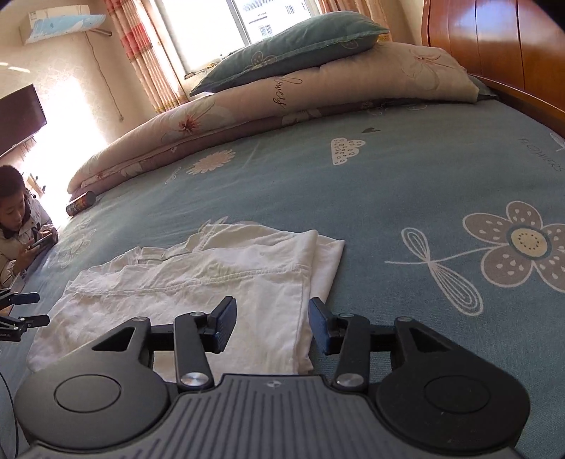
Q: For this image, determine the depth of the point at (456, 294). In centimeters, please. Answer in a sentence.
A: The point at (456, 294) has a depth from the camera of 18.2 centimeters.
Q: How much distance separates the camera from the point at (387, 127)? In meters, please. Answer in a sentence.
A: The depth of the point at (387, 127) is 0.499 meters.
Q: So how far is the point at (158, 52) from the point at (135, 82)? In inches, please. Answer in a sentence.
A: The point at (158, 52) and the point at (135, 82) are 17.8 inches apart.
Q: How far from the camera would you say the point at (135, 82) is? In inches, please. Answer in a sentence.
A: The point at (135, 82) sits 83.1 inches from the camera.
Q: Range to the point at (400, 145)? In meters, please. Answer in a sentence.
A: Along the camera's viewing axis, the point at (400, 145) is 0.417 meters out.
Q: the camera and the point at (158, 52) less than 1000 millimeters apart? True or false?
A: false
